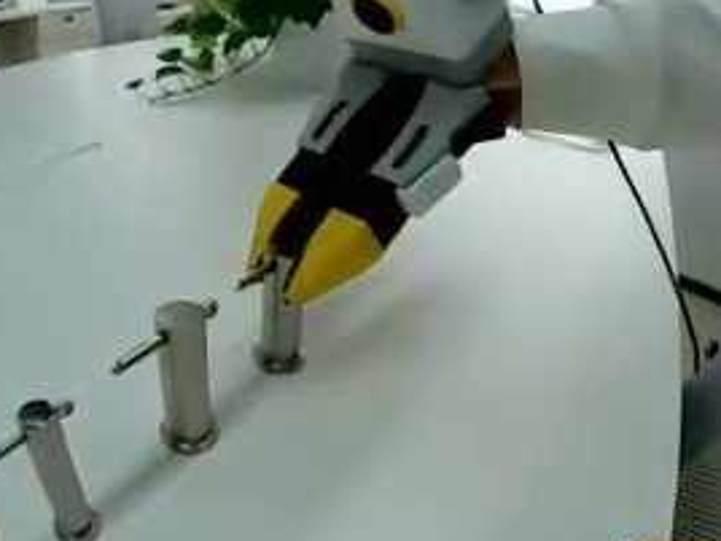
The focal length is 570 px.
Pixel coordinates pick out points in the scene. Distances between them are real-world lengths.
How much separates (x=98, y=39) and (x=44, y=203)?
3038 millimetres

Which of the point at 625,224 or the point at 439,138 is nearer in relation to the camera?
the point at 439,138

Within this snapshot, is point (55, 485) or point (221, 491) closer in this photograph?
point (55, 485)

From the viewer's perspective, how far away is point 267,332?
275mm

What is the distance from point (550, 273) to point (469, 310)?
103 mm

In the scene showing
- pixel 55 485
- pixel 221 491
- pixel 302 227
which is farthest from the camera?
pixel 302 227

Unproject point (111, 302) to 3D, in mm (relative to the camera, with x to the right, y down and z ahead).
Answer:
(-146, 18, 311)

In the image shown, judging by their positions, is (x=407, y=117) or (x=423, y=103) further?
(x=407, y=117)

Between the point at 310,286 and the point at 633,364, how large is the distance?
0.716 feet

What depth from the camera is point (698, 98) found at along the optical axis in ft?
0.902

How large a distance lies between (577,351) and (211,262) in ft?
0.794

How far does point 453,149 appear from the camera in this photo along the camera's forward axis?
0.256 m

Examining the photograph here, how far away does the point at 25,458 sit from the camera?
0.664ft

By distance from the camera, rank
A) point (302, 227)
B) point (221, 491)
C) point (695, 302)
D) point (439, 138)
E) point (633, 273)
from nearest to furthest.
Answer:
point (221, 491) → point (439, 138) → point (302, 227) → point (633, 273) → point (695, 302)

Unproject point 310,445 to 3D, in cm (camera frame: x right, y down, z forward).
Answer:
(-2.1, 7.7, 24.2)

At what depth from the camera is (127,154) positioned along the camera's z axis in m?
0.527

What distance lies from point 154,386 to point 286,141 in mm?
406

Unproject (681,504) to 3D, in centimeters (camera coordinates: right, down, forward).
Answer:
(17.6, 12.1, 25.1)

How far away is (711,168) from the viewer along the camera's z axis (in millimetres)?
2008

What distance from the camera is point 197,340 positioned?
20.6cm

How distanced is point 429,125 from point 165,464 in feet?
0.626

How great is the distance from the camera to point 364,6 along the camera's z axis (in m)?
0.236

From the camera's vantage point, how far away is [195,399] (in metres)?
0.217
